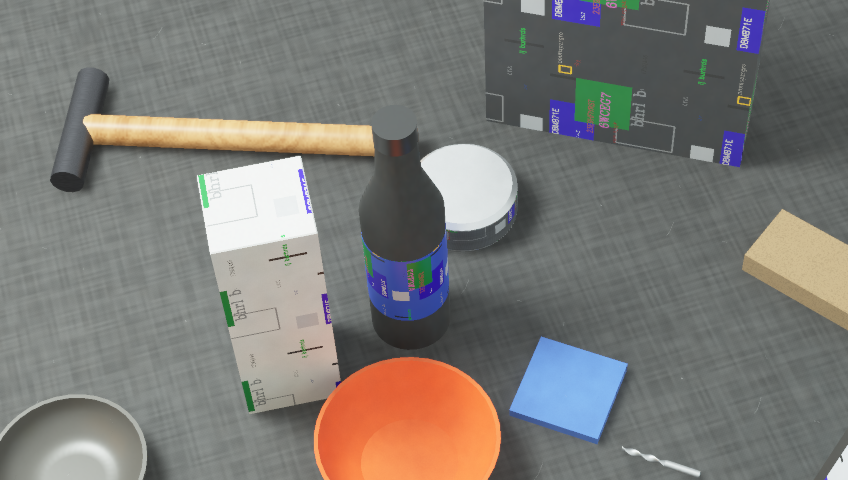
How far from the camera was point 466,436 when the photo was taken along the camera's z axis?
1268mm

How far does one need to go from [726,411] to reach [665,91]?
9.99 inches

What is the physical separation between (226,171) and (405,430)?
24.4cm

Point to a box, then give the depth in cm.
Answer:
(271, 282), 117.2 cm

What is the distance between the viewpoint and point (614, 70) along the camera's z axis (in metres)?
1.359

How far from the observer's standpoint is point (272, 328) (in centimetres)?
121.6

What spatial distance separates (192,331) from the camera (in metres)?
1.344

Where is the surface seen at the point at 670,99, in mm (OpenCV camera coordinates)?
(191, -109, 1369)

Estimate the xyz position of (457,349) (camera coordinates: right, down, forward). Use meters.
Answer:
(0.025, 0.082, 1.324)

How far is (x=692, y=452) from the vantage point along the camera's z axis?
126.5cm

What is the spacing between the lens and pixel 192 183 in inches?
56.19

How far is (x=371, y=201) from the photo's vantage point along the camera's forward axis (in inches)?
47.57

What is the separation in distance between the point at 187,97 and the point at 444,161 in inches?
9.50

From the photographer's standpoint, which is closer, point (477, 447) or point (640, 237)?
point (477, 447)

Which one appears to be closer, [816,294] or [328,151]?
[816,294]

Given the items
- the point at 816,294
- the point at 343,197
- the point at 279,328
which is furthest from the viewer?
the point at 343,197

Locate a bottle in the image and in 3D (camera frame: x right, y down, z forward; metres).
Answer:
[404,237], at (-0.013, -0.002, 1.212)

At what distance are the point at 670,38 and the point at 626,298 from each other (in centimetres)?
19.8

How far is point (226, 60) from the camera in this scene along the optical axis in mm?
1503
